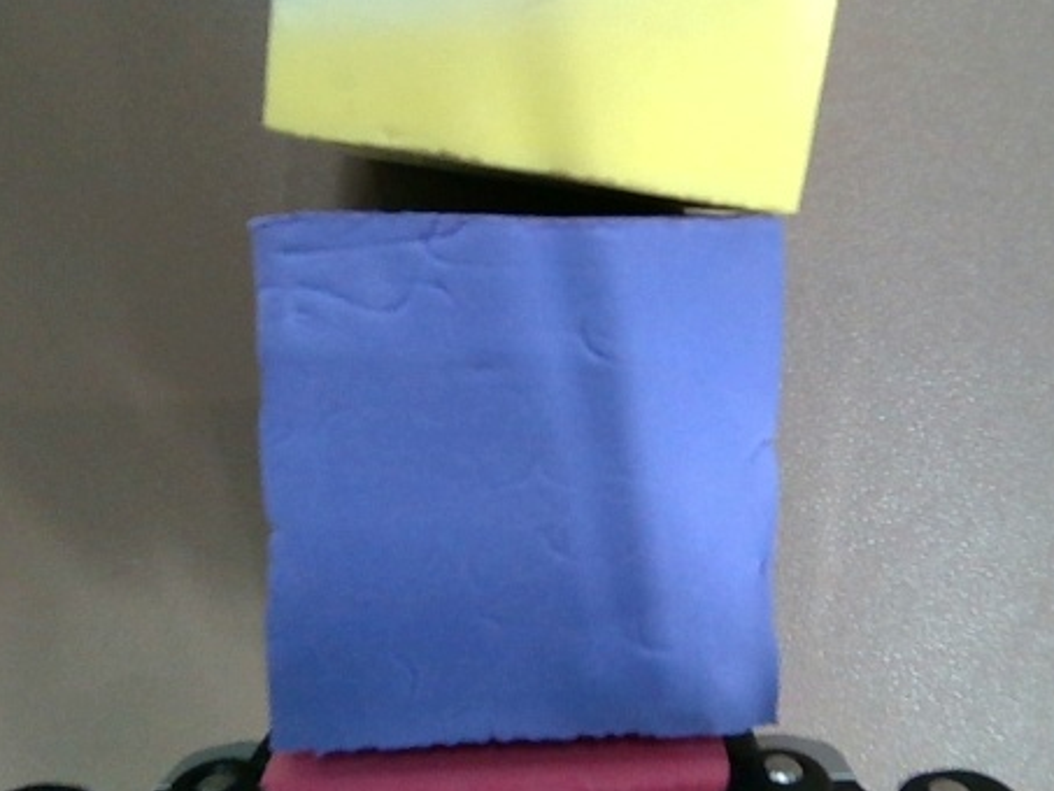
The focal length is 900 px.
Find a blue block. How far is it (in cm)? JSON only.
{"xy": [522, 471], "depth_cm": 9.7}
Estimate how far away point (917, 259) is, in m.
0.15
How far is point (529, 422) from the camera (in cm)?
9.7
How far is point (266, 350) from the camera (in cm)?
9.7
